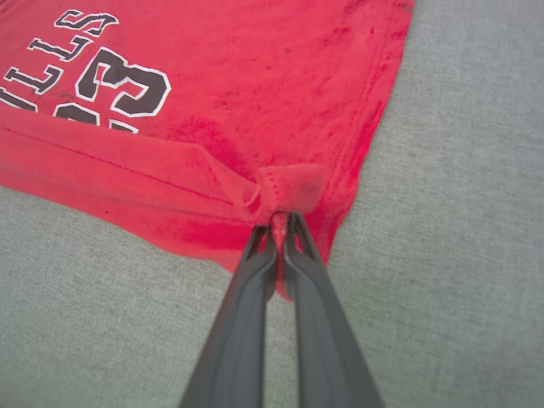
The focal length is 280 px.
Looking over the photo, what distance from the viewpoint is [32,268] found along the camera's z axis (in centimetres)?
18.0

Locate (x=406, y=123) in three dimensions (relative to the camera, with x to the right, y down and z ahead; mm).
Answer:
(81, -48, 165)

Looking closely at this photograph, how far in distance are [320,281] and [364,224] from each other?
88 millimetres

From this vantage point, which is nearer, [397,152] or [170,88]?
[397,152]

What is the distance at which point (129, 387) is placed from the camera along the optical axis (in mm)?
155

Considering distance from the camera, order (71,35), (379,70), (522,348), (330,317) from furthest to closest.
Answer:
1. (71,35)
2. (379,70)
3. (522,348)
4. (330,317)

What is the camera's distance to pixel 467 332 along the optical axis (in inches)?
5.25

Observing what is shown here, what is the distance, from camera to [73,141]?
0.556 feet

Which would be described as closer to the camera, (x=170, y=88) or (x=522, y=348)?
(x=522, y=348)

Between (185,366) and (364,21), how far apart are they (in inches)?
9.62

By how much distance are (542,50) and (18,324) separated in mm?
391

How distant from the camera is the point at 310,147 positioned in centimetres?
16.5

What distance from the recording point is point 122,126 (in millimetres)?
189

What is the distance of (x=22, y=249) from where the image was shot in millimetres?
184

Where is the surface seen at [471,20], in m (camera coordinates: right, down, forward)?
(0.142, -0.131, 0.188)

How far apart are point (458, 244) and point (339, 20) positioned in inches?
6.50

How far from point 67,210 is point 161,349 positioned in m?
0.110

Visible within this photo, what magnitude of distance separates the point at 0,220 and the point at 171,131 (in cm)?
14.0

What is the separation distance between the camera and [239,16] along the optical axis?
0.207 metres

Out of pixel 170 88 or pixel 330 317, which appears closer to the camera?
pixel 330 317

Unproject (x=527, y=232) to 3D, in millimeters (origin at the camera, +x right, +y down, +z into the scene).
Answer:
(135, 15, 141)

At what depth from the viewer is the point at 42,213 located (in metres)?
0.186

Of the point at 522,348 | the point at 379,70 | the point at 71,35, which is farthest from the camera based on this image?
the point at 71,35
